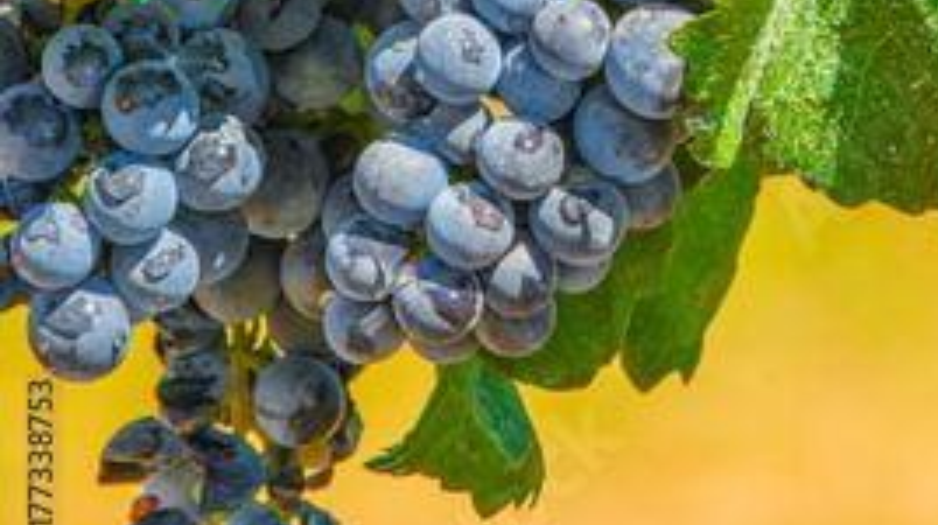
Q1. depth of the shaded leaf at pixel (691, 278)
(Unit: m) Format: JSON
A1. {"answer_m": 0.451}

Q2. If you stretched a string from pixel (873, 33) straight to the shaded leaf at pixel (691, 278), how long would it be? (Unit: m) Format: JSON
A2. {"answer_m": 0.097}

Q3. Does pixel (572, 246) fall at a range of less than 0.2 m from the camera? Format: JSON
A3. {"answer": false}

Q4. Is it more than 0.8 m from the camera to pixel (873, 33)? Format: JSON
A4. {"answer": false}

